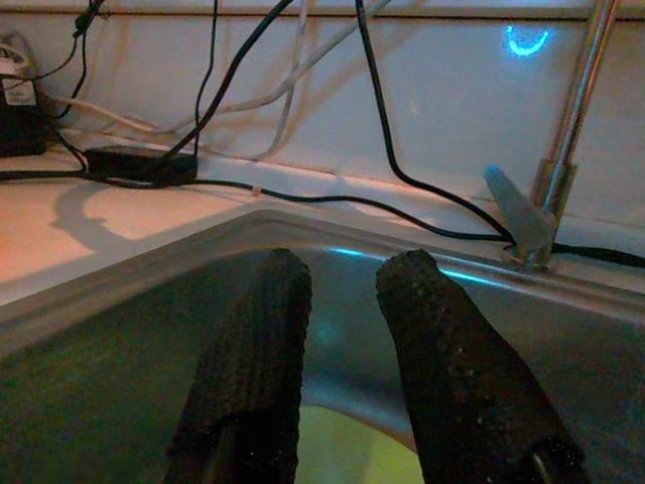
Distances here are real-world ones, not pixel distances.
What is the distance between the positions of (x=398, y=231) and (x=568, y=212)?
0.515 ft

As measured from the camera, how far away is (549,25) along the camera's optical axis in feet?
1.066

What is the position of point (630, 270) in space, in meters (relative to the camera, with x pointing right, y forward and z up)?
(0.265, 0.345, -0.028)

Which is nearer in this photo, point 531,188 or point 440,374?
point 440,374

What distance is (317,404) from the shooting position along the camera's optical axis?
1.251 ft

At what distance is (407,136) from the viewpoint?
397 millimetres

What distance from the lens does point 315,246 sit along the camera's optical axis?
14.20 inches

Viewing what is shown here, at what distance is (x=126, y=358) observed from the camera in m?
0.256

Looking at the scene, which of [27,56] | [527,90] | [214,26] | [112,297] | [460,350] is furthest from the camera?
[27,56]

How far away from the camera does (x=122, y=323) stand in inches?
9.95

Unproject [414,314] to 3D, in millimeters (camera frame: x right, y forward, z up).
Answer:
(18, 81, -15)

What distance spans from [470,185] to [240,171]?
266 mm

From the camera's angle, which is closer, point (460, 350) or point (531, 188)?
point (460, 350)

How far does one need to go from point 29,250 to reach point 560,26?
447 millimetres

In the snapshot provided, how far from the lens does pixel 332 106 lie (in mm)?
423

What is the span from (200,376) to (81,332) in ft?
0.669

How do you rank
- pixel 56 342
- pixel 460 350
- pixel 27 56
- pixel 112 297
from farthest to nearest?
pixel 27 56, pixel 112 297, pixel 56 342, pixel 460 350

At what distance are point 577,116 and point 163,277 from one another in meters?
0.324

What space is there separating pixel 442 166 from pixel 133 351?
1.011 feet

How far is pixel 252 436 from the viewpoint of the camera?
5.8cm

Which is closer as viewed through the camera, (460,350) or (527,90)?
(460,350)

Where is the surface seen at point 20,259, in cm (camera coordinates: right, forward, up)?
(-21.3, 28.3, -1.5)

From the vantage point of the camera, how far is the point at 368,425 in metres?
0.370
